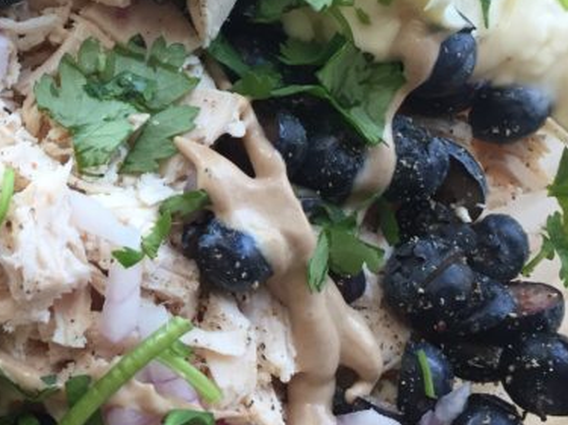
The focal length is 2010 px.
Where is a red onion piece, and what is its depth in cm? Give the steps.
Location: (121, 303)
Edge pixels: (115, 344), (126, 268)
Apparent span = √((126 - 115)² + (344 - 268)²) = 77 px
Actual span ≈ 1.1 cm
Distance = focal length · actual span / apparent span = 2010 · 1.1 / 77 = 28.7 cm
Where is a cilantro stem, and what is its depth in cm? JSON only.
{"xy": [97, 401], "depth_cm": 29.3}
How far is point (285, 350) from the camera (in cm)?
30.6
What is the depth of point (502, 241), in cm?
31.8
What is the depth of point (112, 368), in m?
0.29
